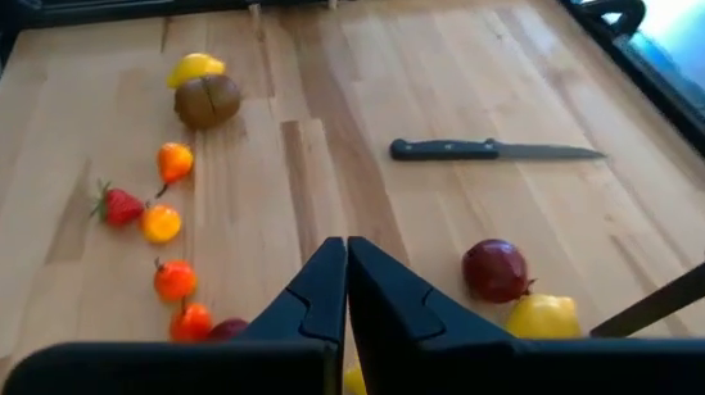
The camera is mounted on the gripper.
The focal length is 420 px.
[request] What's the depth of the green-brown fruit at <207, 96> in this frame (meters)? Leave out the unit.
[reply] 0.410
[request] What width must the gripper clear to close on the green-brown fruit at <207, 96> (meters)? Leave out the unit.
[reply] 0.065
